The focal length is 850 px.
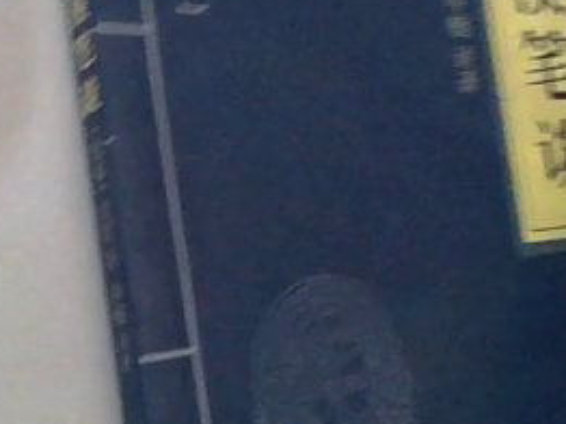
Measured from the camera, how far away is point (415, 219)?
15.6cm

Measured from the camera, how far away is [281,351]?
135 millimetres

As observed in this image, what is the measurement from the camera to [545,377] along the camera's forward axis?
0.168 metres

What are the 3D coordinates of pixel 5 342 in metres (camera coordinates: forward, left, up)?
(0.116, 0.039, -0.018)

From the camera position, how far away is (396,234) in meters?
0.153

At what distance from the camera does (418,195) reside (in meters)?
0.157

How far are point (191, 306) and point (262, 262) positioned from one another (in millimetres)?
15

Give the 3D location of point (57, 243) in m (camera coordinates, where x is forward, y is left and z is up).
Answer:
(0.123, 0.033, -0.005)

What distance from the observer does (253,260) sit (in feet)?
0.444

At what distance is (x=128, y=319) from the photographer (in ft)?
0.401

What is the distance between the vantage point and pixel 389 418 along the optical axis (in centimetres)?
14.5

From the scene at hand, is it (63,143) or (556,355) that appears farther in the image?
(556,355)

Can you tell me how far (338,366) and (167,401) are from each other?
32mm

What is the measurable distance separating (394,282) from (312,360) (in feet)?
0.074

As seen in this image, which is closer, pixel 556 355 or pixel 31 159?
pixel 31 159

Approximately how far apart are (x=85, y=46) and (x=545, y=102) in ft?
0.322

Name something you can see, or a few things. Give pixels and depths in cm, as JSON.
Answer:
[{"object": "cover", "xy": [383, 306], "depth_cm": 14.9}]
